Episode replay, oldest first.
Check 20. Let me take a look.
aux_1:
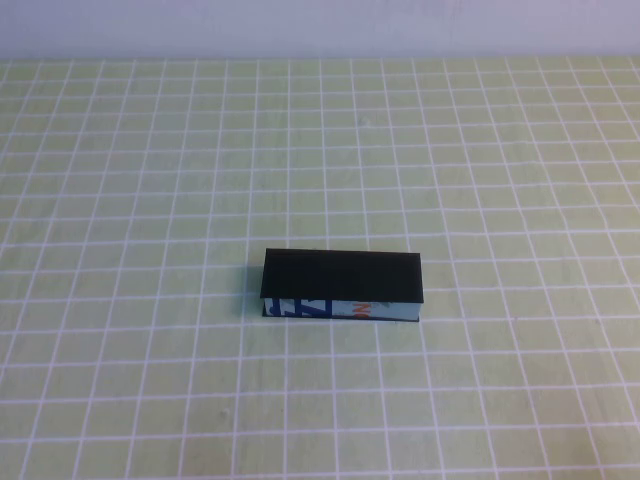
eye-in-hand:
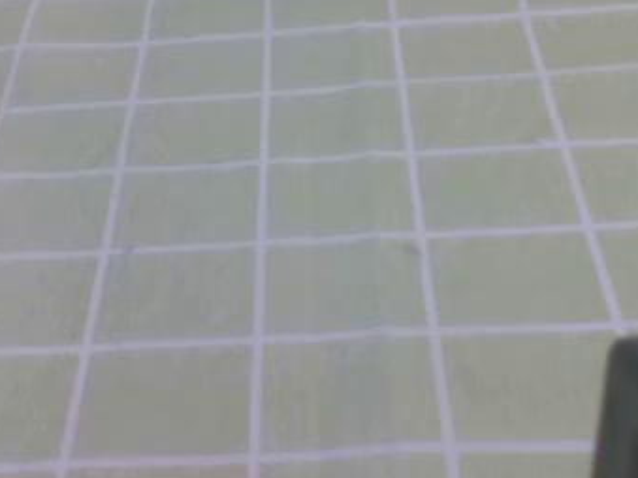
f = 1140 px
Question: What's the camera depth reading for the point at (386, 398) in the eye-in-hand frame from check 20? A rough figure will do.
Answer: 30 cm

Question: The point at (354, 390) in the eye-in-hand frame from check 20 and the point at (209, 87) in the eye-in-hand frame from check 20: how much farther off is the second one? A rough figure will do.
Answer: 12 cm

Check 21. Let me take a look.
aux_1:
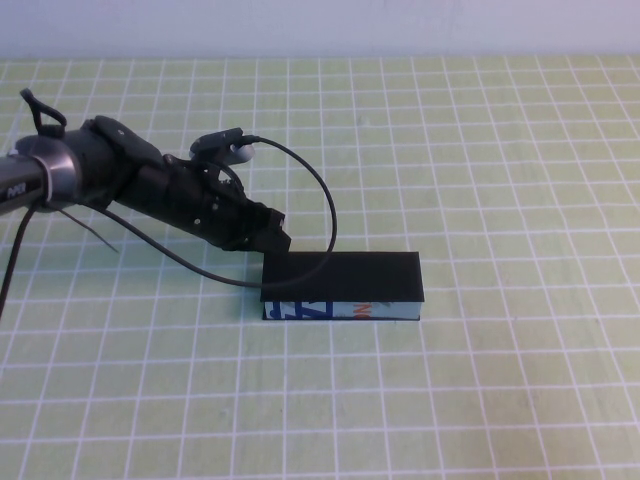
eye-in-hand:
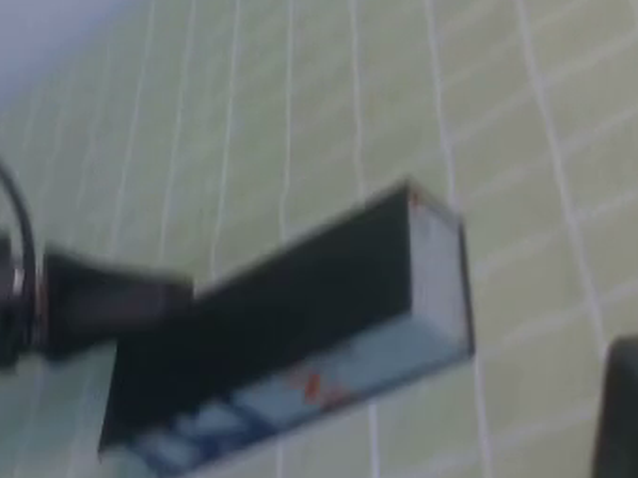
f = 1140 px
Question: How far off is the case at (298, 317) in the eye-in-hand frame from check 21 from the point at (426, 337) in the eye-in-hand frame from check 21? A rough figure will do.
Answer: 6 cm

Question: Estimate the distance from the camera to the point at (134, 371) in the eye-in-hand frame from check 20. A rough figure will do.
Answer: 32 cm

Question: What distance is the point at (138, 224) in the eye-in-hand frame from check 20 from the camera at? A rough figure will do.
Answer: 37 cm

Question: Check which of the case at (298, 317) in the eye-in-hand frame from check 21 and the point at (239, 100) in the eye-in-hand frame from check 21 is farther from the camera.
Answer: The point at (239, 100) in the eye-in-hand frame from check 21

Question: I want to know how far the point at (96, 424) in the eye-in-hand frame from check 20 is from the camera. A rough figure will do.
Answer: 30 cm

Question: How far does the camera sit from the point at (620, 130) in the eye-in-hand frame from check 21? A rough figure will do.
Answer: 44 cm

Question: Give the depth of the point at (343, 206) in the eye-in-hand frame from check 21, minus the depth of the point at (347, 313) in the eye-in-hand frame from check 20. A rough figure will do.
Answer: 22 cm

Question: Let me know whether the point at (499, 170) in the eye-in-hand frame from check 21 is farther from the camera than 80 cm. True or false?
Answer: False

